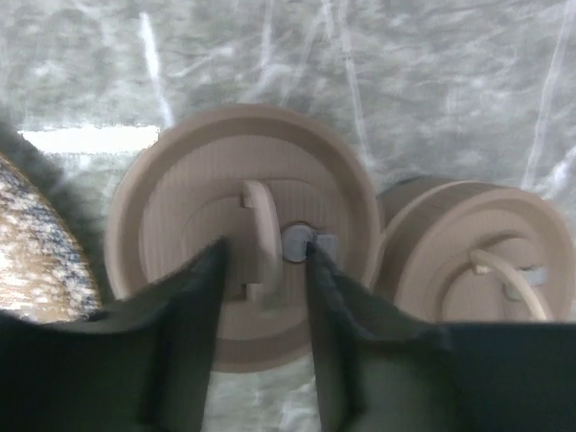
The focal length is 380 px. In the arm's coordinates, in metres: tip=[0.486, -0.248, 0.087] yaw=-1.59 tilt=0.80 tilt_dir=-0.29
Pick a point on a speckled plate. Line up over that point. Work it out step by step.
Speckled plate: at (33, 273)
Spot straight below the gripper: (263, 247)
Offset right in the picture: about -0.105 m
Offset up in the picture: about -0.022 m
Picture right, in the arm's axes = (cos(yaw), sin(yaw)) = (cos(-1.59), sin(-1.59)) = (-0.019, -1.000)
Picture up, in the arm's axes = (-sin(yaw), cos(yaw)) = (1.000, -0.019)
Move = offset right * picture right + offset up * picture up = -0.105 * (-0.019, -1.000) + (-0.022) * (1.000, -0.019) = (-0.020, 0.105) m
Target = tip + move = (0.486, -0.248) + (-0.020, 0.105) = (0.466, -0.143) m
Distance to move = sqrt((-0.020)^2 + 0.105^2) = 0.107 m
Lined up before the move (within 0.02 m)? 0.107 >= 0.02, so no
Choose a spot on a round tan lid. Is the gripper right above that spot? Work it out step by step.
Round tan lid: at (258, 175)
Spot straight below the gripper: (263, 247)
Offset right in the picture: about -0.001 m
Offset up in the picture: about 0.028 m
Picture right, in the arm's axes = (cos(yaw), sin(yaw)) = (cos(-1.59), sin(-1.59)) = (-0.019, -1.000)
Picture up, in the arm's axes = (-sin(yaw), cos(yaw)) = (1.000, -0.019)
Move = offset right * picture right + offset up * picture up = -0.001 * (-0.019, -1.000) + 0.028 * (1.000, -0.019) = (0.028, 0.000) m
Target = tip + move = (0.486, -0.248) + (0.028, 0.000) = (0.514, -0.248) m
Distance to move = sqrt(0.028^2 + 0.000^2) = 0.028 m
Lined up (within 0.02 m)? 0.028 >= 0.02, so no
